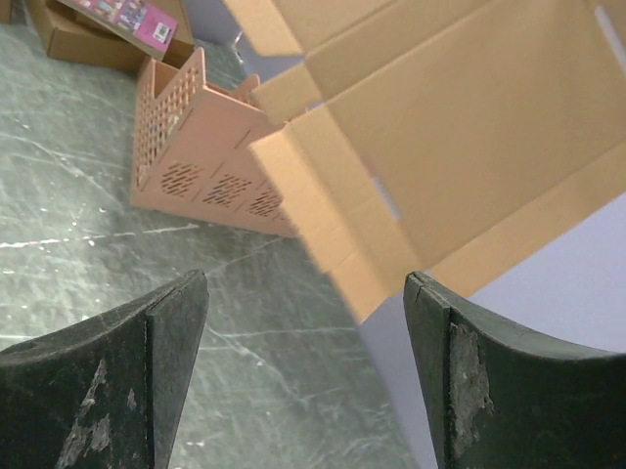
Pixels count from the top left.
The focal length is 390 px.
### What's the distance to the spot at (586,317) from the camera position? Measure in centimetres. Write numbers in words.
Fifty-five centimetres

### Estimate how far from the lens the spot at (204,266) is. Measure in centimetres. Write numbers in words.
Sixty-five centimetres

### I'd like the distance from the camera to the spot at (408,380). Measure in centimetres. Write numbers in words.
Seventy-six centimetres

